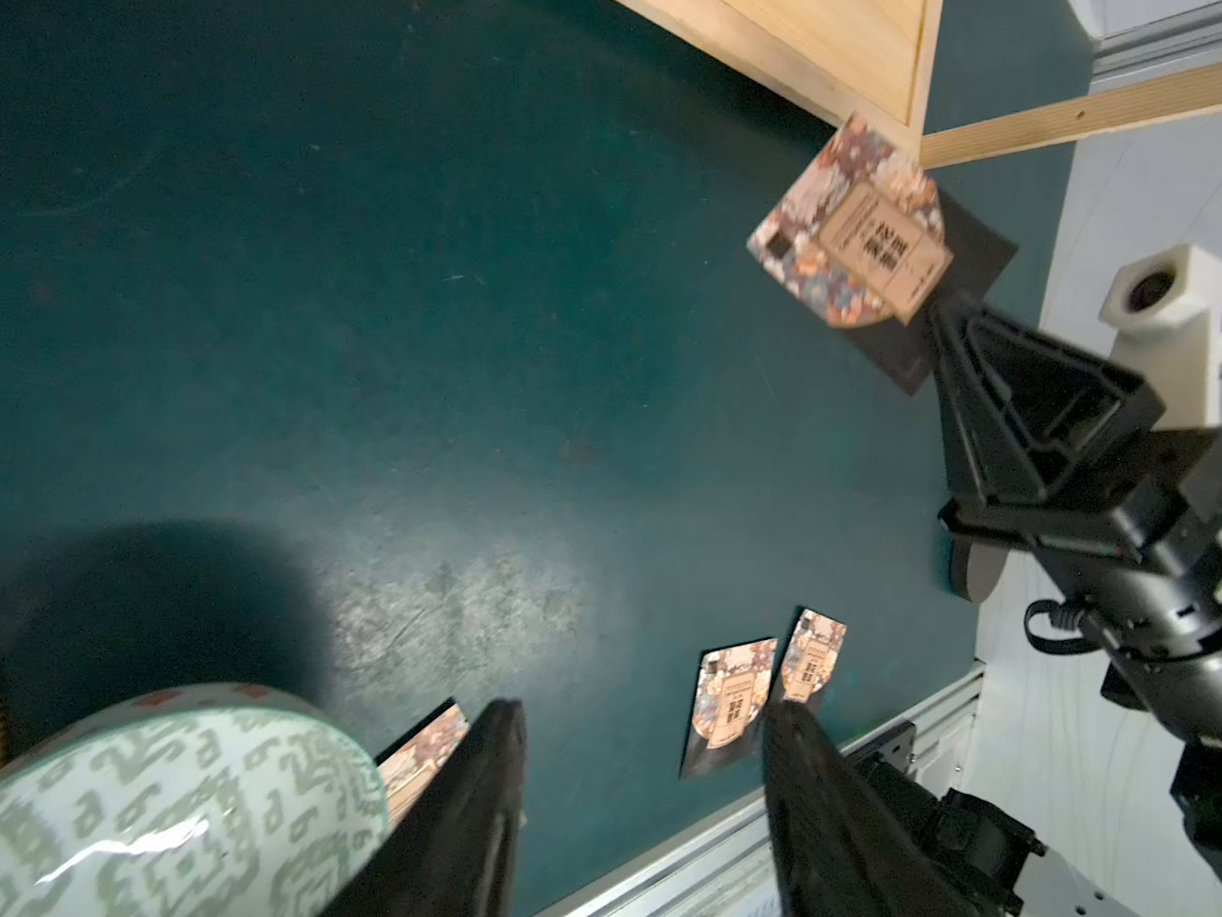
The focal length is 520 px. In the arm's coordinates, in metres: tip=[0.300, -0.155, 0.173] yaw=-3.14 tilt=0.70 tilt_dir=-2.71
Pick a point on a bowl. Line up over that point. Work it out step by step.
Bowl: pixel (200, 800)
Going straight down, the gripper lands at: (414, 500)
Offset right in the image: about -0.083 m
Offset up in the image: about -0.089 m
Image right, in the arm's axes = (cos(yaw), sin(yaw)) = (cos(-3.14), sin(-3.14)) = (-1.000, -0.002)
Image up, in the arm's axes = (-sin(yaw), cos(yaw)) = (0.002, -1.000)
Move = offset right * image right + offset up * image up = -0.083 * (-1.000, -0.002) + (-0.089) * (0.002, -1.000) = (0.083, 0.089) m
Target = tip + move = (0.300, -0.155) + (0.083, 0.089) = (0.383, -0.066) m
Length of the move = sqrt(0.083^2 + 0.089^2) = 0.122 m
Already lined up (within 0.02 m)? 0.122 >= 0.02, so no
